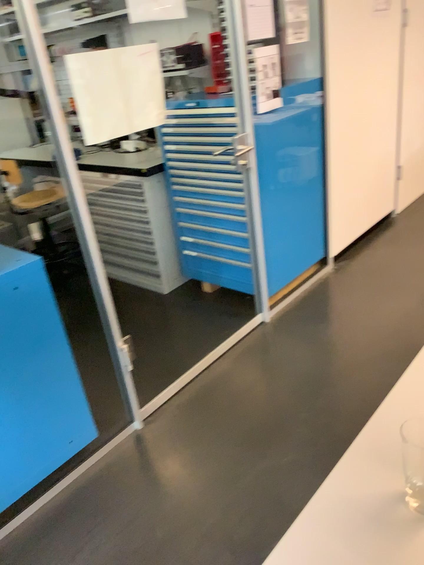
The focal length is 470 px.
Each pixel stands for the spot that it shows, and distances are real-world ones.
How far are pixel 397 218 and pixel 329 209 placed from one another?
1147 millimetres

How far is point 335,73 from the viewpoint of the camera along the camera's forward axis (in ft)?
9.40

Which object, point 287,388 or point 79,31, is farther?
point 79,31

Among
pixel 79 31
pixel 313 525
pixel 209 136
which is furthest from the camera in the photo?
pixel 79 31

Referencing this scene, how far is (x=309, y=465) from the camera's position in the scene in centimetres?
183

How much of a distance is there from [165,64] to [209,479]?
2.53 m

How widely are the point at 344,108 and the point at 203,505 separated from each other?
247 cm

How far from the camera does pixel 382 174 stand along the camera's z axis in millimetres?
3666

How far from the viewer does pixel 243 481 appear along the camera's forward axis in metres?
1.80

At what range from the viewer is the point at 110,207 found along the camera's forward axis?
3.40 m

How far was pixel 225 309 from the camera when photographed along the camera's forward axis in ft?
9.93

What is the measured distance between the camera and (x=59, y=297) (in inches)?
135

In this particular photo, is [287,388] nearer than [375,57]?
Yes

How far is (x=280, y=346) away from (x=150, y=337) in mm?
791

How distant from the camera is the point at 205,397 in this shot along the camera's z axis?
2.27 metres

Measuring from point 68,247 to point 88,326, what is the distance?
1.10 metres

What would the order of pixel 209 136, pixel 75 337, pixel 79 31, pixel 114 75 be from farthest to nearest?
pixel 79 31 → pixel 75 337 → pixel 209 136 → pixel 114 75

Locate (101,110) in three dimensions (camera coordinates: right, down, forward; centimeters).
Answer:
(-40, -60, 170)

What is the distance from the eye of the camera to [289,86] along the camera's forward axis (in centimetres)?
259

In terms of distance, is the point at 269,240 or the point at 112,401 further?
the point at 269,240

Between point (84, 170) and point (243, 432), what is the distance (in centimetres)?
221

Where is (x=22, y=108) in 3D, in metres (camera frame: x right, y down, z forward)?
(-1.72, -1.54, 4.28)

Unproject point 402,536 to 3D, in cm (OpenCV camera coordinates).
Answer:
(32, 43, 78)
